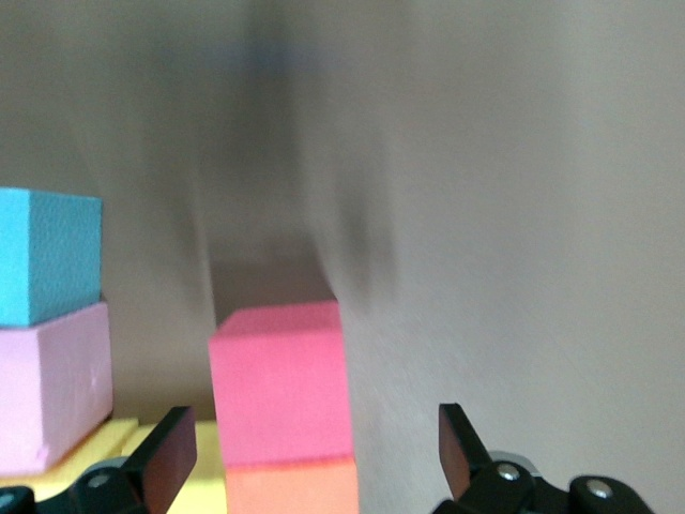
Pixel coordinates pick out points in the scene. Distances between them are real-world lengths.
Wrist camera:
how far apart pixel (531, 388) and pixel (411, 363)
About 0.076 meters apart.
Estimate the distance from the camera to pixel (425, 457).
0.251 meters or so.
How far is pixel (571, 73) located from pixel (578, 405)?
Just about 0.200 meters.
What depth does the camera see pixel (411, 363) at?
The camera is 0.246 meters from pixel (411, 363).
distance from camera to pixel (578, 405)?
Depth: 0.254 meters.
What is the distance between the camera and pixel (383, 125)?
About 0.236 meters from the camera.
